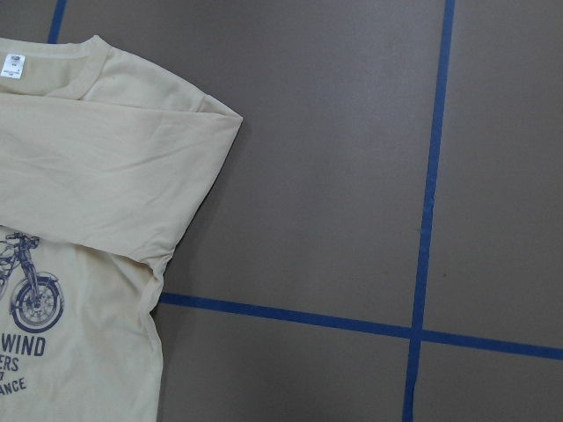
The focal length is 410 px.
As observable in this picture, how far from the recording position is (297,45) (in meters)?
0.417

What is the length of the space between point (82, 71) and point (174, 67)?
0.309 ft

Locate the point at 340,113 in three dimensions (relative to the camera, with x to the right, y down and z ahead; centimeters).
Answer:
(5.8, -9.6, 40.6)

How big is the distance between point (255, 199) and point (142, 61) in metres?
0.183

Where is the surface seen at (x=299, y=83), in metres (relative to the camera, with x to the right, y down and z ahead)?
(0.017, -0.128, 0.411)

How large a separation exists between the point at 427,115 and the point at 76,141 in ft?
1.146

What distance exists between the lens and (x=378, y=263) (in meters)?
0.384

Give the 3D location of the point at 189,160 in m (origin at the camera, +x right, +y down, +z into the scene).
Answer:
(-0.091, -0.048, 0.397)

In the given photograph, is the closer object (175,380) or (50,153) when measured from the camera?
(175,380)

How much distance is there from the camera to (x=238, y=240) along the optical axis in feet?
1.272

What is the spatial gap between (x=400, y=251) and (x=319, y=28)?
0.789ft

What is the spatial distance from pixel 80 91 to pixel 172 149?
115 mm

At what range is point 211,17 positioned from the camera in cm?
42.3

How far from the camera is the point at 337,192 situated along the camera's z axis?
0.394 m

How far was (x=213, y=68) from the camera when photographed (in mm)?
414

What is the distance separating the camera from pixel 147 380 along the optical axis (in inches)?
14.38

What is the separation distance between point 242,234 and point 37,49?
0.288m

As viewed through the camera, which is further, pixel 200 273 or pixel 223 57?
pixel 223 57

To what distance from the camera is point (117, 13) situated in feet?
1.391

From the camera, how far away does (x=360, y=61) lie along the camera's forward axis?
0.414 meters

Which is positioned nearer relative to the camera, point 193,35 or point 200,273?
point 200,273
